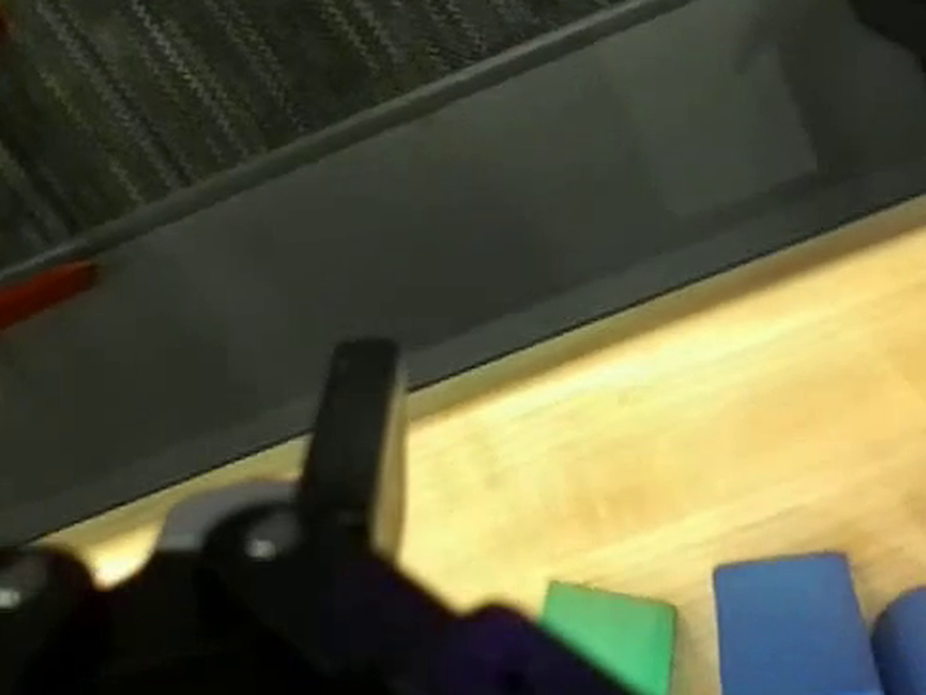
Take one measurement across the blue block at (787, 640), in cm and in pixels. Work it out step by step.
Physical size ≈ 3.5 cm
Endpoints: (721, 649), (865, 631)
Apparent size = √((865 − 721)² + (649 − 631)²) = 145 px
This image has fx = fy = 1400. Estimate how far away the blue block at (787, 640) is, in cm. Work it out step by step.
Distance = focal length × physical size ÷ apparent size = 1400 × 3.5 ÷ 145 = 33.8 cm
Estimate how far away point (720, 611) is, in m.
0.370
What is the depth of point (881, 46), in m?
1.401
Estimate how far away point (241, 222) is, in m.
1.500
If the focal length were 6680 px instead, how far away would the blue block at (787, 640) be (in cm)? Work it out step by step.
Distance = focal length × physical size ÷ apparent size = 6680 × 3.5 ÷ 145 = 161.2 cm
